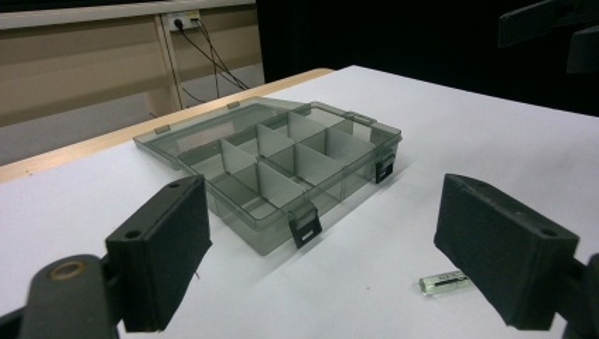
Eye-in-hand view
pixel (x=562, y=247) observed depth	60 mm
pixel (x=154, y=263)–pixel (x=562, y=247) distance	83 mm
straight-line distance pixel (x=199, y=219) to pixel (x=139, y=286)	27 mm
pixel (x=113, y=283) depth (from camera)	60 mm
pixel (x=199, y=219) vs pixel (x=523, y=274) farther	pixel (x=199, y=219)
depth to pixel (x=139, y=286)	64 mm
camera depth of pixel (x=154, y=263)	64 mm
